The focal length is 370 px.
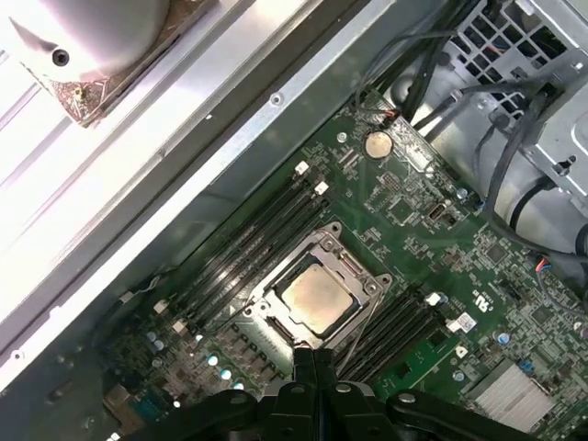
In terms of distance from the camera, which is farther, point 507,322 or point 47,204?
point 47,204

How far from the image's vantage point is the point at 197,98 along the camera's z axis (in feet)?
1.009

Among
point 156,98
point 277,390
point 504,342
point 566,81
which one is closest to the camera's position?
point 277,390

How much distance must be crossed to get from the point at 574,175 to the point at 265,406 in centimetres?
19.9

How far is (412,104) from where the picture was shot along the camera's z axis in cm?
28.5

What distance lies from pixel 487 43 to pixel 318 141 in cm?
13.1

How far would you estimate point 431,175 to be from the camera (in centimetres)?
27.8

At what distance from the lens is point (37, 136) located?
0.315 m

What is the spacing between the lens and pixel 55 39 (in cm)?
26.7

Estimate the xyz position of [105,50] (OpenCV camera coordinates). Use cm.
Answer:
(-14.6, -13.7, 28.3)

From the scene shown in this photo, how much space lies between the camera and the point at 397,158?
278mm

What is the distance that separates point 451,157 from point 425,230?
64mm

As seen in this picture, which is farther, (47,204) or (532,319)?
(47,204)

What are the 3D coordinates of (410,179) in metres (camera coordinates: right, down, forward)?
(0.090, -0.034, 0.278)

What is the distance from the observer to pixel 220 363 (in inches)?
11.23

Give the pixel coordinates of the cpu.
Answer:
(317,298)

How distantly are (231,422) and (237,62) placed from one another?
0.281 metres

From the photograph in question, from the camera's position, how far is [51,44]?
27.6 cm
